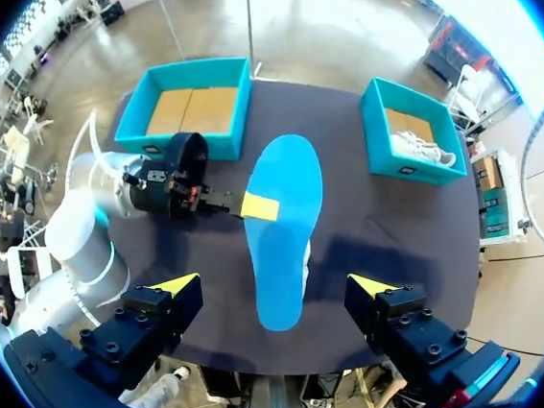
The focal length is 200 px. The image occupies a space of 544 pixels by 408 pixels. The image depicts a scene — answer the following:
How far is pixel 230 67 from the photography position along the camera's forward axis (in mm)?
529

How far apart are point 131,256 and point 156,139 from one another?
36.8 cm

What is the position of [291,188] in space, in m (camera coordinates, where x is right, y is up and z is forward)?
(0.022, 0.018, 0.230)

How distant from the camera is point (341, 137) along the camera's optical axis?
1.977 feet

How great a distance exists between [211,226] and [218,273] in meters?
0.13

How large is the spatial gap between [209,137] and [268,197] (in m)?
0.30

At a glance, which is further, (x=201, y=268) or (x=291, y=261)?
(x=201, y=268)

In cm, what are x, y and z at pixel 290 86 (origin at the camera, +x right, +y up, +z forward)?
(6.5, 42.2, 64.0)

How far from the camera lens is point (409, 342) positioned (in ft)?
0.14

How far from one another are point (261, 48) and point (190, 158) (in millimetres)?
2166

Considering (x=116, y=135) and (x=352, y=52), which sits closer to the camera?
(x=116, y=135)

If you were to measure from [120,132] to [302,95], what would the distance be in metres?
0.61

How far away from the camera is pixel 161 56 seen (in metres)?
1.70

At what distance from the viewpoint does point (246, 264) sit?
1.708 ft

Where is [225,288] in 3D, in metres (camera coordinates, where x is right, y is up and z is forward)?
(-0.125, -0.229, 0.506)

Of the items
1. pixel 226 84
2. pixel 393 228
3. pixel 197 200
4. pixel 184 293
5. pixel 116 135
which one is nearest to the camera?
pixel 184 293

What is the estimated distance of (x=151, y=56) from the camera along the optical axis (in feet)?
5.60

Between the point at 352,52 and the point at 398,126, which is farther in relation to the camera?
the point at 352,52

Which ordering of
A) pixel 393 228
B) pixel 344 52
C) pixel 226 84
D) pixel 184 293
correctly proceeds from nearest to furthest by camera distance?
pixel 184 293
pixel 393 228
pixel 226 84
pixel 344 52

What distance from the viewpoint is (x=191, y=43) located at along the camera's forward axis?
171.8 centimetres

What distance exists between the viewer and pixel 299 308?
9.43 inches

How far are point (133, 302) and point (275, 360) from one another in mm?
584

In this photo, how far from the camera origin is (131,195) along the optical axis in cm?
20.8
